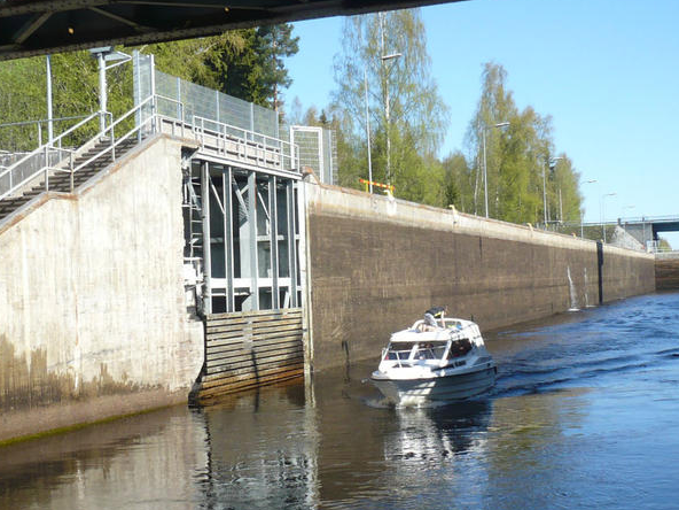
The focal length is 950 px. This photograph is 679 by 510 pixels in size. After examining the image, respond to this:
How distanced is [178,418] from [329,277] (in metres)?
12.2

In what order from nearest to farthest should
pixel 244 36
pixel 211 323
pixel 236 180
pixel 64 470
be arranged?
pixel 64 470 → pixel 211 323 → pixel 236 180 → pixel 244 36

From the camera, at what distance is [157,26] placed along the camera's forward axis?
1313 centimetres

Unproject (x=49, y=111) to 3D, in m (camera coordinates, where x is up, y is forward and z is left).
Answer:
(4.13, 27.29, 8.39)

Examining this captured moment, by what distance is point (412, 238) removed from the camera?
42.7m

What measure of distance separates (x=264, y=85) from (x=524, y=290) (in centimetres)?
2143

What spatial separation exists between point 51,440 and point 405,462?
23.9ft

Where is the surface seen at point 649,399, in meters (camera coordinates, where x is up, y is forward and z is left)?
(-3.57, 23.79, -7.70)

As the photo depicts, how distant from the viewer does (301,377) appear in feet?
101

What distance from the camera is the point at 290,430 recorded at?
66.0 feet

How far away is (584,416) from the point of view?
21.5 meters

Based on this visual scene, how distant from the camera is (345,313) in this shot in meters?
34.6

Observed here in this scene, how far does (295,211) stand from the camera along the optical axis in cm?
3175

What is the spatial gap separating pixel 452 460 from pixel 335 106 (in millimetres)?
47502

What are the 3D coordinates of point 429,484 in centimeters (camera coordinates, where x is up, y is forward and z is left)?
(-352, 1465, -138)

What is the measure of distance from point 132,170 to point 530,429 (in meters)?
10.9

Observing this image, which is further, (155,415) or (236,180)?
(236,180)

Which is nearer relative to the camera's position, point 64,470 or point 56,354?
point 64,470

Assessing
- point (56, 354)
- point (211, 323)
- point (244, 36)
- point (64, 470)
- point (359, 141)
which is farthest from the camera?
point (359, 141)

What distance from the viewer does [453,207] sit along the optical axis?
52.4 m

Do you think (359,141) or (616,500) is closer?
(616,500)

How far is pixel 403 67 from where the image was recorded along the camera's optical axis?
58.7m

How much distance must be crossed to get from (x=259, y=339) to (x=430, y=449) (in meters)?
11.2
